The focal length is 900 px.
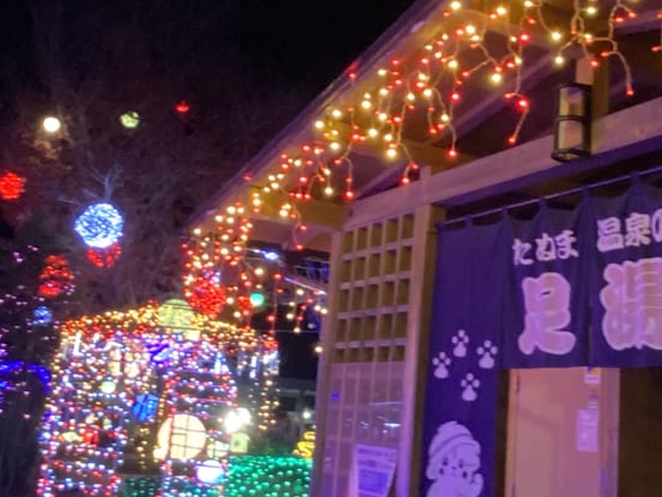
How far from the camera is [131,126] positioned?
65.0ft

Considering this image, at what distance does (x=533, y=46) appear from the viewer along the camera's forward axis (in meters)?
5.38

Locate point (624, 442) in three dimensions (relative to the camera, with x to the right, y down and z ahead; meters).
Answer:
(2.50, 1.65, 7.53)

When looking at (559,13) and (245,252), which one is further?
(245,252)

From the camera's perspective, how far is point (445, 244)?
5.87 m

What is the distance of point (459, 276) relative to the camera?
5594 millimetres

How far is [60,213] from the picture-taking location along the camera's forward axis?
19.7 m

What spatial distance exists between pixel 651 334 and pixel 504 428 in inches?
196

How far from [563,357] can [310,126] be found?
8.22ft

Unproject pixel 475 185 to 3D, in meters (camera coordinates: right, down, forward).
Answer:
(0.90, -0.39, 5.53)

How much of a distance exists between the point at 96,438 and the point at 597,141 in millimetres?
8866

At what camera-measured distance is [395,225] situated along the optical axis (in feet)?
21.1

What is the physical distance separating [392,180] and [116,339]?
6486mm

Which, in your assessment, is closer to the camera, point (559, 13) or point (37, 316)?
point (559, 13)

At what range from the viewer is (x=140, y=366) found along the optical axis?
12.5 m

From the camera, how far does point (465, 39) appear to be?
5.17 meters

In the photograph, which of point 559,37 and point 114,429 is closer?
point 559,37

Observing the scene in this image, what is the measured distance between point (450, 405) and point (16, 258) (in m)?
14.8

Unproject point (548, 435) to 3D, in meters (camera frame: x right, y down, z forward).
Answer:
(2.04, 1.75, 8.35)

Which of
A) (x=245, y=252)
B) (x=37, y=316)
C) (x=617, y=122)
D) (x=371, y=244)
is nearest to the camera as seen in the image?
(x=617, y=122)

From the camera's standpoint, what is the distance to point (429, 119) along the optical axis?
620cm

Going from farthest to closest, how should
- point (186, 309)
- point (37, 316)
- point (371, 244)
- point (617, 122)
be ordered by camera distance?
point (37, 316) → point (186, 309) → point (371, 244) → point (617, 122)

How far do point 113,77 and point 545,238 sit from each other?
54.5 feet
